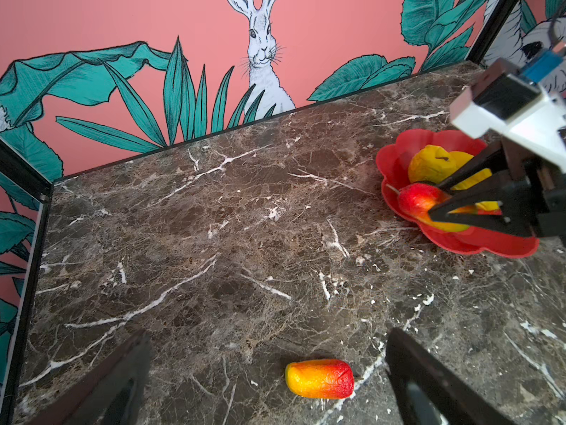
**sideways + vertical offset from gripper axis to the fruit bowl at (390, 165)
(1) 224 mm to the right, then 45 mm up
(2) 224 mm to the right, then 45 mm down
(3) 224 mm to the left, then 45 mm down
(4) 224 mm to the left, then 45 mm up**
2

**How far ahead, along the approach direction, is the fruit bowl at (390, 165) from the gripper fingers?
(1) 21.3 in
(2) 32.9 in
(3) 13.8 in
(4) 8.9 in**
3

